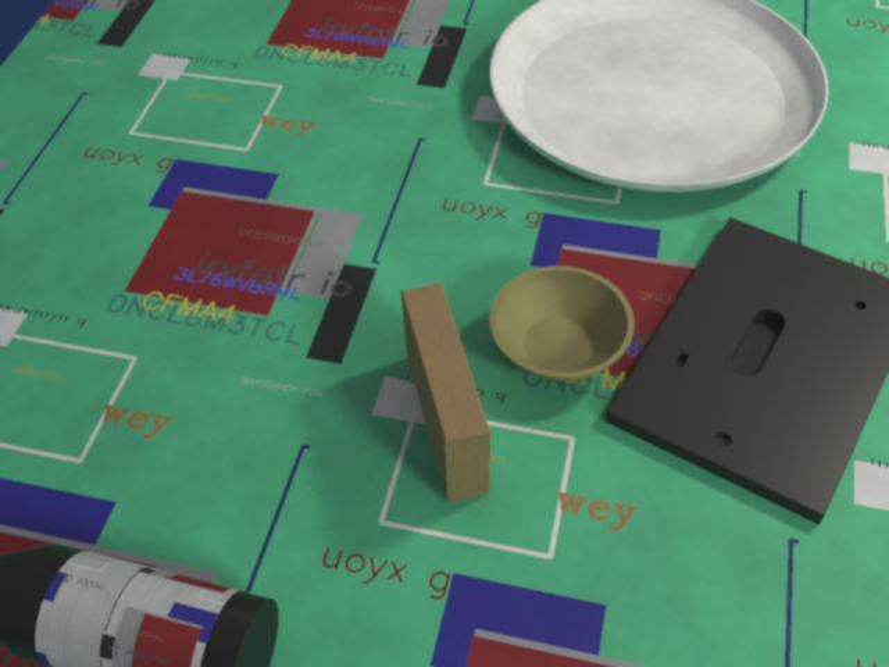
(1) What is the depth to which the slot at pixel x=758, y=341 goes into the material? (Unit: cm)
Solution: 1
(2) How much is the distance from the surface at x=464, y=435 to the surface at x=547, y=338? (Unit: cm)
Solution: 13
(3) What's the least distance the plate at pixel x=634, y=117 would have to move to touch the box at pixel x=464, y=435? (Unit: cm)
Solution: 15
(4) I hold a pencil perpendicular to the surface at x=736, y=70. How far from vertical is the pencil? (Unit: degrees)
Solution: 0
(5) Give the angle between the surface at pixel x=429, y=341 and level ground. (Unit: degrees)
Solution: 0
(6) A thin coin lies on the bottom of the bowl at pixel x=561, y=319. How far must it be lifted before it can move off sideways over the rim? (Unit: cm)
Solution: 2
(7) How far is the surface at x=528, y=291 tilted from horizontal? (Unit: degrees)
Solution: 56
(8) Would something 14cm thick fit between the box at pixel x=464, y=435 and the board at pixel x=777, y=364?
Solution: Nope.
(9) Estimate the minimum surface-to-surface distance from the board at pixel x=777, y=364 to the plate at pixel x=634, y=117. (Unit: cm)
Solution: 2
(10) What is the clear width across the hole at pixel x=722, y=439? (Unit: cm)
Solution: 1
